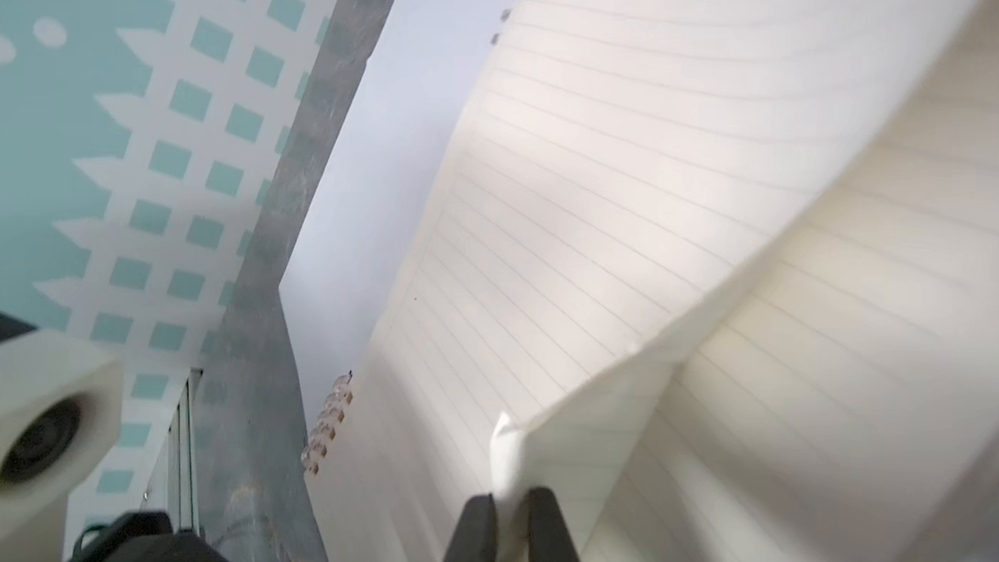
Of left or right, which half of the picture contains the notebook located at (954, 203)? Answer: Right.
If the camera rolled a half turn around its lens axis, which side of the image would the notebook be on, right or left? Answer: Left.
